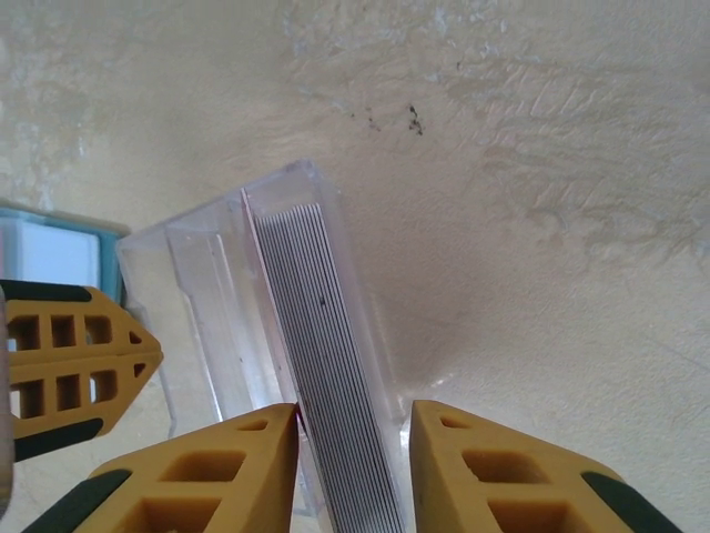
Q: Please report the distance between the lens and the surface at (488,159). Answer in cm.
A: 15.7
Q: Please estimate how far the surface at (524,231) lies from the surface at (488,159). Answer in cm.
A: 2.9
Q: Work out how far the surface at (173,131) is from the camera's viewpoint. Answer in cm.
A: 20.9
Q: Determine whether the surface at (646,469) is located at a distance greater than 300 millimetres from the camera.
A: no
